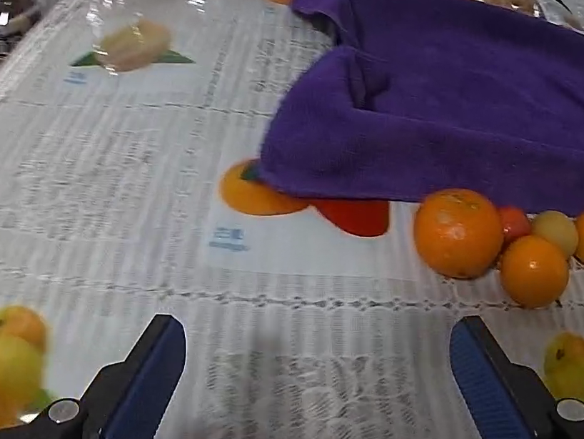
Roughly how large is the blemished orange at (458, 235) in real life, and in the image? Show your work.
Physical span: about 3.9 cm
Opposite edges: (458, 189), (458, 277)
Span in the image = 277 - 189 = 88 px
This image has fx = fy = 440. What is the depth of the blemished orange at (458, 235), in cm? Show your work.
Depth = focal length * physical span / span in the image = 440 * 3.9 / 88 = 19.5 cm
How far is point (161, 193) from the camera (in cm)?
20.0
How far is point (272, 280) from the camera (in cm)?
17.8
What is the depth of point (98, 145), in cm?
21.6
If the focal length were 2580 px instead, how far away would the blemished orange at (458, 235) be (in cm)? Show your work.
Depth = focal length * physical span / span in the image = 2580 * 3.9 / 88 = 114.3 cm
